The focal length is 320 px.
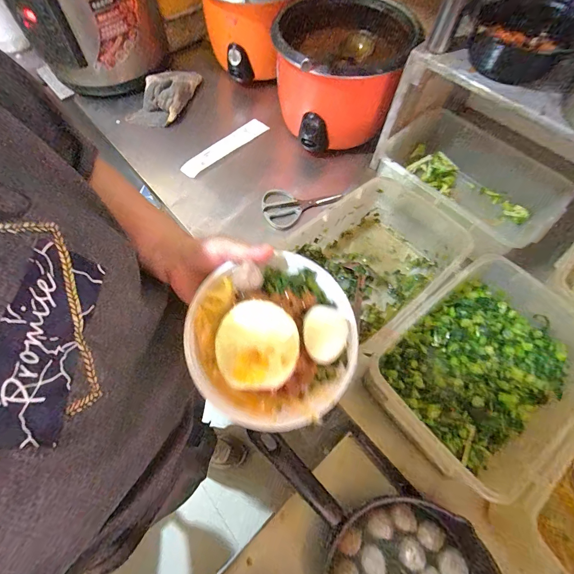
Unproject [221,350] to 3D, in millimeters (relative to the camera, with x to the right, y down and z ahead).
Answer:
(-61, 57, 292)

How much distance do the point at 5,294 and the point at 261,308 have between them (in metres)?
0.186

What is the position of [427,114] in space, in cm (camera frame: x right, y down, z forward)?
(27.4, -34.1, 62.4)

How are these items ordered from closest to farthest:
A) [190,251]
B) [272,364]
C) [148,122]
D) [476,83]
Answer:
[272,364]
[190,251]
[476,83]
[148,122]

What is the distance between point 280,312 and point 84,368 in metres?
0.159

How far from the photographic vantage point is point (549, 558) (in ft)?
1.190

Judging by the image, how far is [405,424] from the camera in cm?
42.2

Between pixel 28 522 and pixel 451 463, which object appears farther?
pixel 451 463

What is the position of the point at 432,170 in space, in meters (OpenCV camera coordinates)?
(0.303, -0.247, 0.678)

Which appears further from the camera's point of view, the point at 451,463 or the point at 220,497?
the point at 220,497

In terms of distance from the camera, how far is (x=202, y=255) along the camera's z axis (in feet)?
1.120

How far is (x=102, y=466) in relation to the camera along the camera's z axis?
0.709 ft

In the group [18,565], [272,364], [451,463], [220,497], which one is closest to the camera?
[18,565]

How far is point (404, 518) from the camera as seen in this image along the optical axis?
1.487 feet

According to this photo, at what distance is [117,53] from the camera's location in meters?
0.685

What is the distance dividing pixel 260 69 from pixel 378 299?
1.994ft

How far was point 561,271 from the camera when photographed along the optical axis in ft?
1.795

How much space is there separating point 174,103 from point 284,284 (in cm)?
66.3

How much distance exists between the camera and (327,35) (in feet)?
2.147

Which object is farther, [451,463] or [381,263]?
[381,263]

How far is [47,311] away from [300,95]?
60.8cm

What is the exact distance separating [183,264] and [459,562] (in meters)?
0.503

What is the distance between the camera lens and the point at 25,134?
215 millimetres
